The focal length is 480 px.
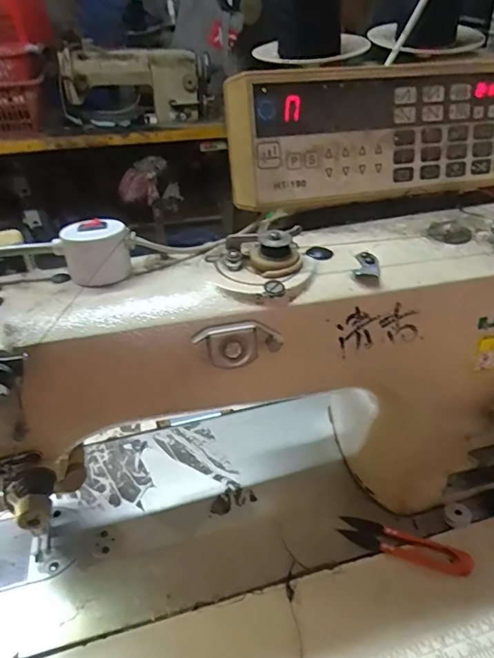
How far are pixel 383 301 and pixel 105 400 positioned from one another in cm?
16.5

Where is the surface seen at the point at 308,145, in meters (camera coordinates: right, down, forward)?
(0.040, -0.122, 0.317)

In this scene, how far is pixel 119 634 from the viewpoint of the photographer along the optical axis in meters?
0.344

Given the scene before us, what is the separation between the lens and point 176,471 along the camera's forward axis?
0.444 meters

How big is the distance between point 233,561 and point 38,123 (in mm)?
1443

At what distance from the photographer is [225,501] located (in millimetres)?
420

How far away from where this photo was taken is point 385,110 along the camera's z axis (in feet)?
1.060

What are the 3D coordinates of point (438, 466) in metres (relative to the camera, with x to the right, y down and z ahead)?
(0.152, 0.109, 0.381)

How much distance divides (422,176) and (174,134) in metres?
1.379

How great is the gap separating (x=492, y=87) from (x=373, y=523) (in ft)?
1.132

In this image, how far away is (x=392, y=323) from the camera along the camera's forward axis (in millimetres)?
283

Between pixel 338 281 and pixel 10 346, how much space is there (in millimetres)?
177

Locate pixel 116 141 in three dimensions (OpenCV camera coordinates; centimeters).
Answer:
(-40.4, -58.1, 148.1)

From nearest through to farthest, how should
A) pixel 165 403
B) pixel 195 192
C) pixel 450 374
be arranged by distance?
1. pixel 165 403
2. pixel 450 374
3. pixel 195 192

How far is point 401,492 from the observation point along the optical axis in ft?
1.298

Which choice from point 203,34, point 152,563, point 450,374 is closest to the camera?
point 450,374

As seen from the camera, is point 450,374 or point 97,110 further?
point 97,110

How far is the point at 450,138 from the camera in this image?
342 millimetres

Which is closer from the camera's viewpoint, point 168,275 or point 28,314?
point 28,314

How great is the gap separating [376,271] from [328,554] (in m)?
0.237

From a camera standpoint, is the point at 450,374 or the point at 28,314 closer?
the point at 28,314

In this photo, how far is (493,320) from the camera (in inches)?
11.89

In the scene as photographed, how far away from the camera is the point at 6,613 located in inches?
14.01
